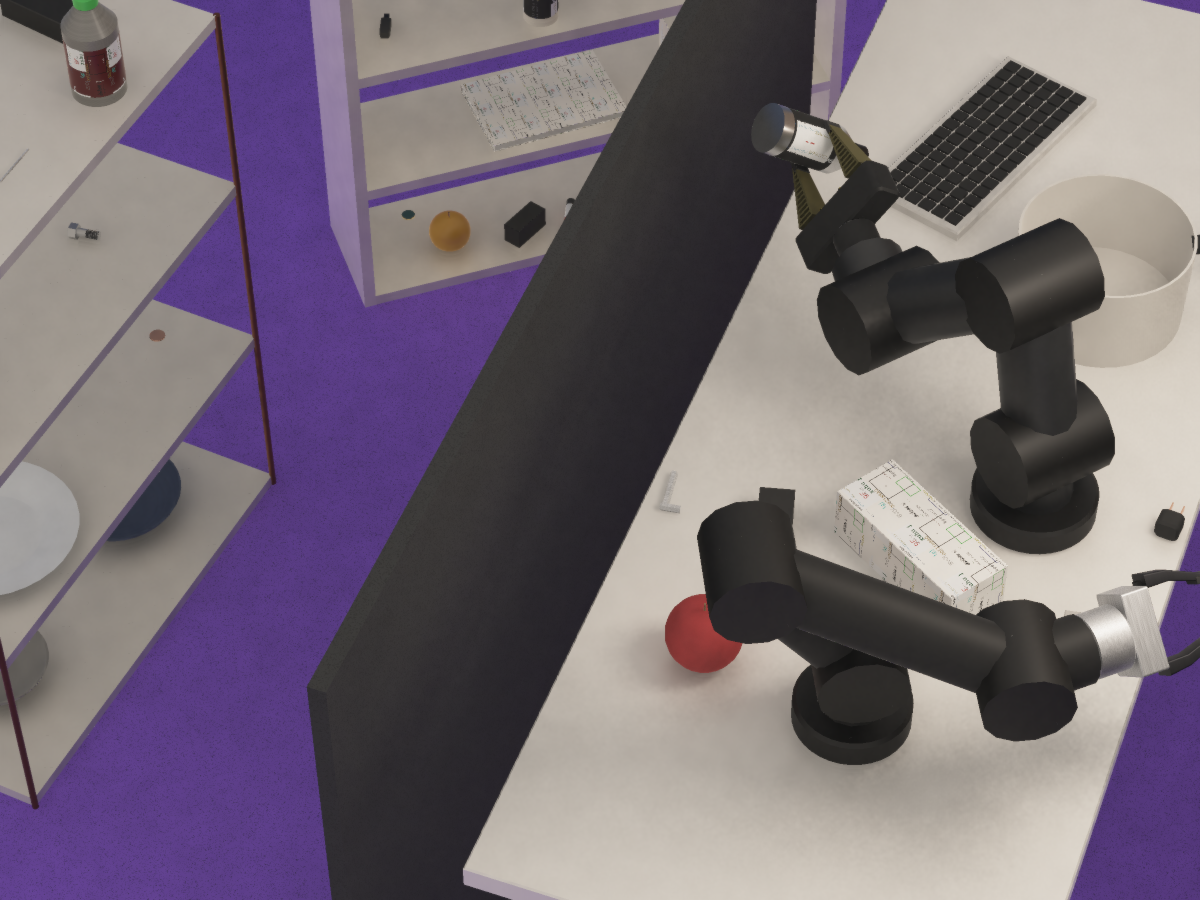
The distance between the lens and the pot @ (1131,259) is 12.3 ft.
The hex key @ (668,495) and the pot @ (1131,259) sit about 2.2 ft from each other.
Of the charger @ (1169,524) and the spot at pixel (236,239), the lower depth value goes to the charger @ (1169,524).
